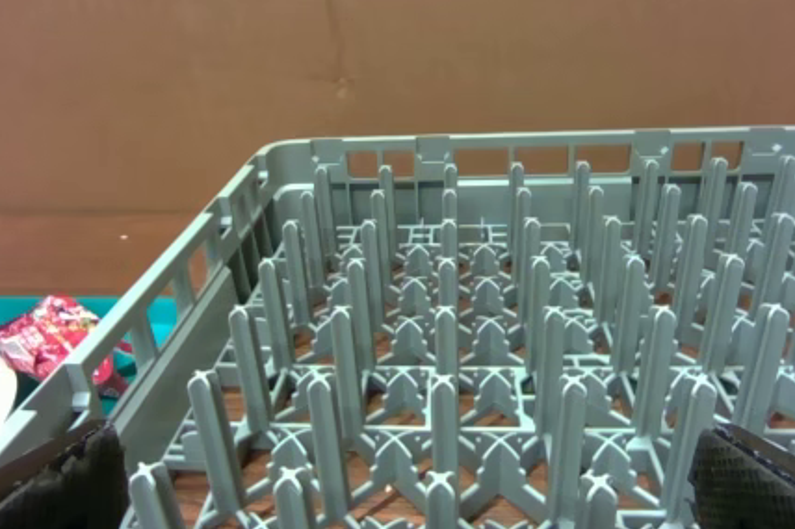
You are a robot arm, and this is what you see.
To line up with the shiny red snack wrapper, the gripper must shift left.
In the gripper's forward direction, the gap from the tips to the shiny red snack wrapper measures 10.5 inches.
